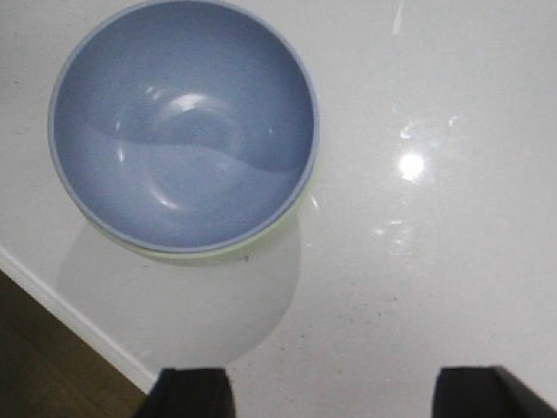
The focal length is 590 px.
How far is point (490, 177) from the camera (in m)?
0.376
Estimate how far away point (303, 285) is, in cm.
34.7
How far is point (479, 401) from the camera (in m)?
0.098
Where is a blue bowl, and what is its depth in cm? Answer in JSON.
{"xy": [183, 114], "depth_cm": 35.9}
